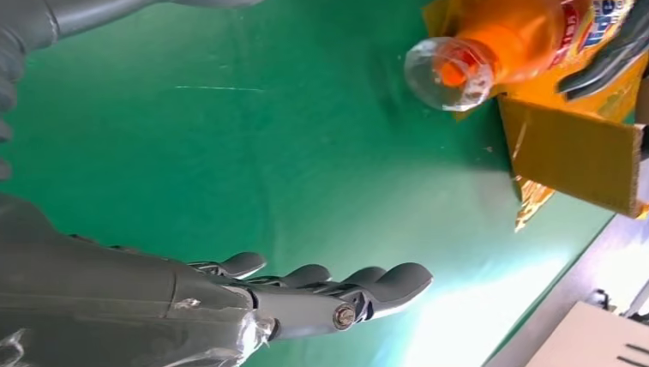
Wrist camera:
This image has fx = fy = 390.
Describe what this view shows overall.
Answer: Grey robotic hands are held over a shiny green surface. A bottle with orange contents lies near a cardboard box in the upper right corner, with a dark finger-like part next to it. Bright light reflects off the lower right of the green surface.
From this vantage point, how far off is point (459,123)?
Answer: roughly 35.0 centimeters
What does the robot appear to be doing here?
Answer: Possibly packing or unpacking a box
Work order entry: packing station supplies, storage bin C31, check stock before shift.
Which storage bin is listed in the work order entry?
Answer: C31
